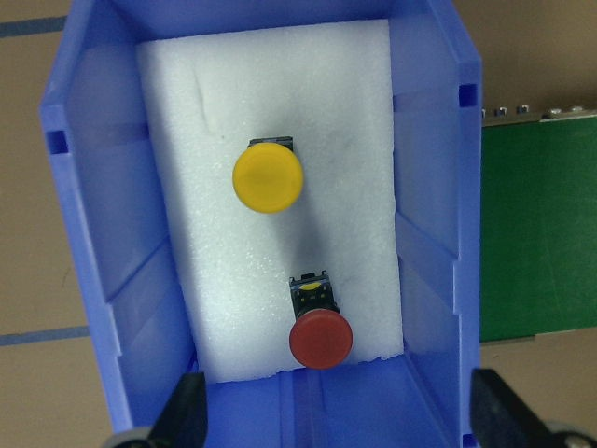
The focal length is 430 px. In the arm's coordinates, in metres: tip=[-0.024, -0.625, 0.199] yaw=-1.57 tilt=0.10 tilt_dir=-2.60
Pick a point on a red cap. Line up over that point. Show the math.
Red cap: pixel (322, 333)
Where the gripper would land: (306, 257)
Error right in the image ≈ 0.004 m
Error up in the image ≈ -0.026 m
Image right, in the arm's axes = (cos(yaw), sin(yaw)) = (cos(-1.57), sin(-1.57)) = (0.001, -1.000)
Image up, in the arm's axes = (-sin(yaw), cos(yaw)) = (1.000, 0.001)
Move = error right × image right + error up × image up = 0.004 × (0.001, -1.000) + (-0.026) × (1.000, 0.001) = (-0.026, -0.004) m
Goal = tip + move = (-0.024, -0.625) + (-0.026, -0.004) = (-0.050, -0.629) m
Length of the move = √((-0.026)² + (-0.004)²) = 0.026 m
Lined up before the move (within 0.02 m)? 0.026 ≥ 0.02, so no
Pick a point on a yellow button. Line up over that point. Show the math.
Yellow button: pixel (268, 172)
Where the gripper would land: (306, 257)
Error right in the image ≈ -0.024 m
Error up in the image ≈ 0.071 m
Image right, in the arm's axes = (cos(yaw), sin(yaw)) = (cos(-1.57), sin(-1.57)) = (0.001, -1.000)
Image up, in the arm's axes = (-sin(yaw), cos(yaw)) = (1.000, 0.001)
Move = error right × image right + error up × image up = -0.024 × (0.001, -1.000) + 0.071 × (1.000, 0.001) = (0.071, 0.024) m
Goal = tip + move = (-0.024, -0.625) + (0.071, 0.024) = (0.047, -0.601) m
Length of the move = √(0.071² + 0.024²) = 0.075 m
Lined up before the move (within 0.02 m)? 0.075 ≥ 0.02, so no
